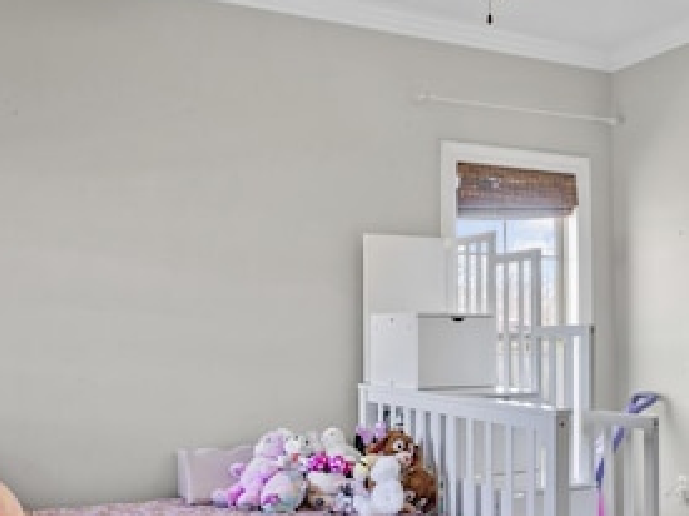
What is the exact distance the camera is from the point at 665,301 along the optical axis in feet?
13.7

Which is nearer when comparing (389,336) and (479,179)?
(389,336)

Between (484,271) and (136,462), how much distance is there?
1771 millimetres

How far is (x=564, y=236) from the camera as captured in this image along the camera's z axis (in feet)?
14.8

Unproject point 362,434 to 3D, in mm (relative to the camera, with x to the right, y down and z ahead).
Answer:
(73, 720, 3378)

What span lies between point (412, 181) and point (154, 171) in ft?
3.96

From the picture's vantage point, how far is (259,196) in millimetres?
3699

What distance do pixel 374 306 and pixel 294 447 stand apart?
0.85m

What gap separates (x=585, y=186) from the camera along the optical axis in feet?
14.7

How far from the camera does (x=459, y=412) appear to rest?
2.91m

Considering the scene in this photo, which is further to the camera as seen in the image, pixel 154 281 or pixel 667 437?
pixel 667 437

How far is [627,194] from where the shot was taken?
14.6 feet

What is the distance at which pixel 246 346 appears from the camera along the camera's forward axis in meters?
3.61

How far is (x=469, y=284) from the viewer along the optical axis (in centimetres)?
403

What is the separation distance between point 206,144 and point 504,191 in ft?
5.11

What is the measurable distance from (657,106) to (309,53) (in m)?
1.80

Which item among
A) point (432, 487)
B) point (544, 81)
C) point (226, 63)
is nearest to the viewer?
point (432, 487)

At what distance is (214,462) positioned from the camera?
10.9ft

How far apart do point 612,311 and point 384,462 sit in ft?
6.60

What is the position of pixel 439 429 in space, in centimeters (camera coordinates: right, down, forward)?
(35, 64, 307)

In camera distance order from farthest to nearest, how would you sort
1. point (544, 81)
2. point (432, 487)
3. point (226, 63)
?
point (544, 81) > point (226, 63) > point (432, 487)

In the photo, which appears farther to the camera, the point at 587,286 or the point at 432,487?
the point at 587,286

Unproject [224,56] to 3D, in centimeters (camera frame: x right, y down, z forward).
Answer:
(-50, -83, 369)
